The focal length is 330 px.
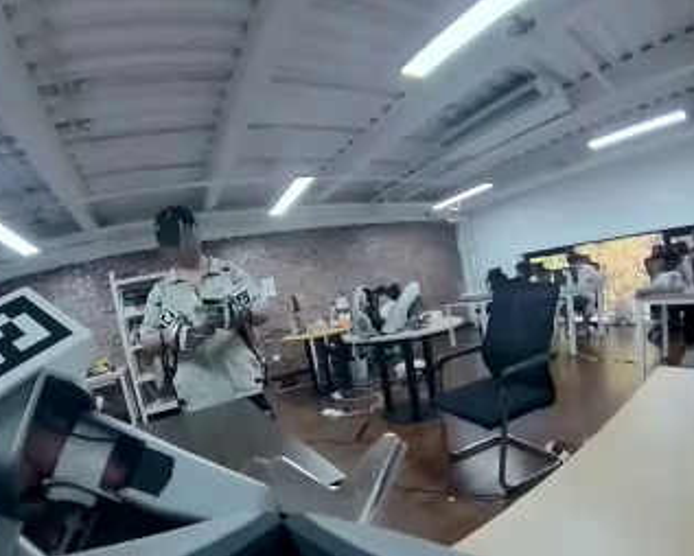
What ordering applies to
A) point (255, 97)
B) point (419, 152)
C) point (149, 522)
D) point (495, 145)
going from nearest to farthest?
1. point (149, 522)
2. point (255, 97)
3. point (495, 145)
4. point (419, 152)

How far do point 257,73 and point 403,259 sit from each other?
4182mm

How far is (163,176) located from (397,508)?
4.185 meters

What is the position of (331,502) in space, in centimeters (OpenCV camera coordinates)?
(-0.5, 12.4, 15.7)

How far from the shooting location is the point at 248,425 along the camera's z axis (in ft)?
2.797

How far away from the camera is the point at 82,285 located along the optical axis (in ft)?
12.531

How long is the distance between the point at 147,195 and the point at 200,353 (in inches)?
149.05

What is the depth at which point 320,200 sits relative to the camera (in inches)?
209.16

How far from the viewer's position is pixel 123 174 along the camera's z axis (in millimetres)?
3298

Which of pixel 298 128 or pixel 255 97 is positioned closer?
pixel 255 97

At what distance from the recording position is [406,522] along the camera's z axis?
1.298 meters

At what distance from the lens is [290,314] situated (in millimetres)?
5100

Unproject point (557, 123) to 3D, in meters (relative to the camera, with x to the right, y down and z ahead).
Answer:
(2.641, -2.004, 3.904)

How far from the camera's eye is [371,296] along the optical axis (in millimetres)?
2604

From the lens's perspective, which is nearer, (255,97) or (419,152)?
(255,97)

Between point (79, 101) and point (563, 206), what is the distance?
6146mm

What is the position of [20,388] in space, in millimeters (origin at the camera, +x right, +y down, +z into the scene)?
(-137, 40, 93)

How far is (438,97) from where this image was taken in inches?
119.52

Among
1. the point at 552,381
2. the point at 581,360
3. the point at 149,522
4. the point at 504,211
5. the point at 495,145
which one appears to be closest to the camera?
the point at 149,522

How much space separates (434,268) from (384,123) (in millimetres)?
2987

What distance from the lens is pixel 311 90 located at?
3.042 meters

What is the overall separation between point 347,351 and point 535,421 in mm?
2626

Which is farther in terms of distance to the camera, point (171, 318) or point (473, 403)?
point (473, 403)
